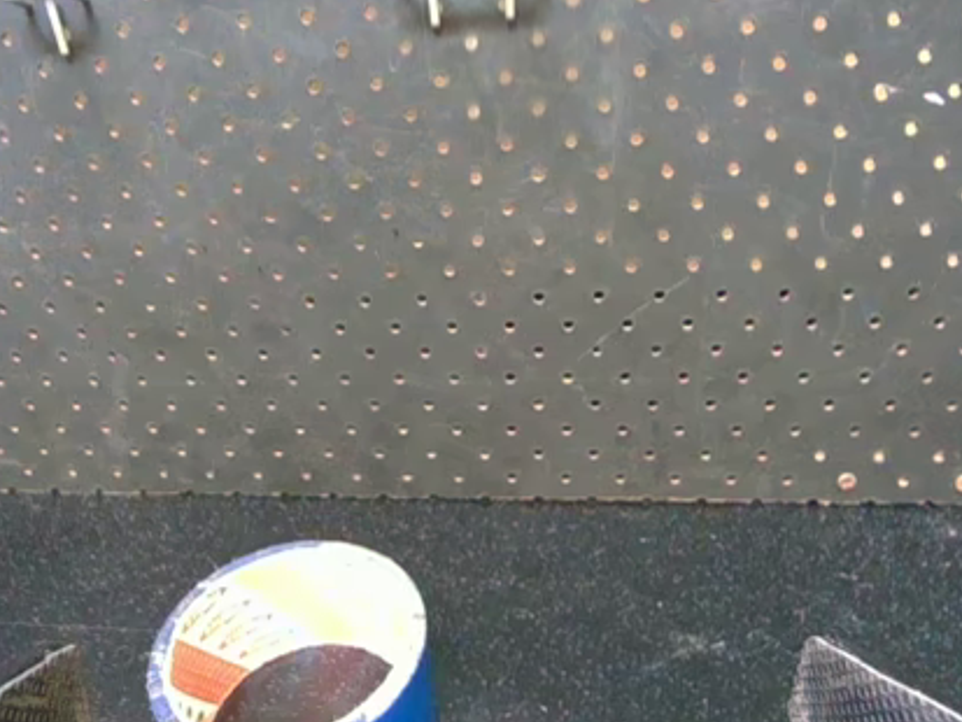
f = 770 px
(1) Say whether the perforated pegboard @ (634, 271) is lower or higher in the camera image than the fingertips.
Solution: The perforated pegboard @ (634, 271) is higher in the camera image.
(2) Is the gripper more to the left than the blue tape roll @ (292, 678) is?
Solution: no
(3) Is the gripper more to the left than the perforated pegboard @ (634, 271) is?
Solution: yes
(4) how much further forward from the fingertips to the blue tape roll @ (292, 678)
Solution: 5.3 inches from the fingertips.
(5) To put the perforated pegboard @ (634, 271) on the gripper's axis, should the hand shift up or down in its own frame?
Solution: Move down.
